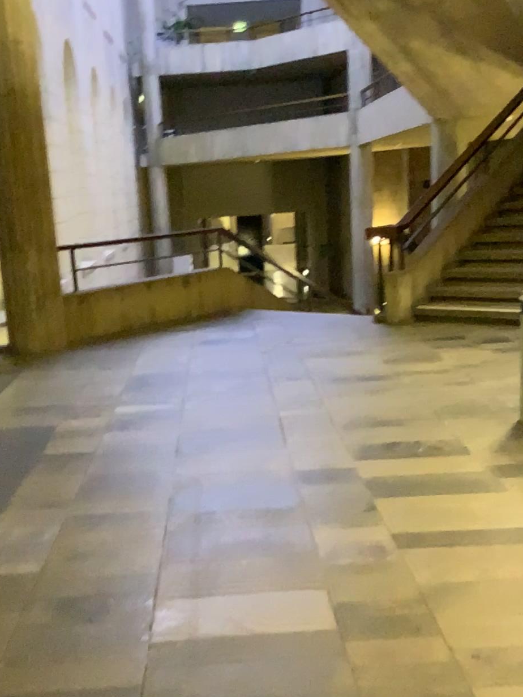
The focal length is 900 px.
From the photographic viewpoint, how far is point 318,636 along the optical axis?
2.79 m

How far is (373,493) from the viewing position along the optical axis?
4032 millimetres

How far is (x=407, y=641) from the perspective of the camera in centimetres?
273

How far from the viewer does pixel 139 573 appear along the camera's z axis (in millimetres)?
3290

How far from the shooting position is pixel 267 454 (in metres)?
4.63

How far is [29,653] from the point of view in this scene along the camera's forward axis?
8.99 ft

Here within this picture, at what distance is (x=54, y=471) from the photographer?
4.51 meters

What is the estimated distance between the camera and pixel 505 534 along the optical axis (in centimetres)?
351
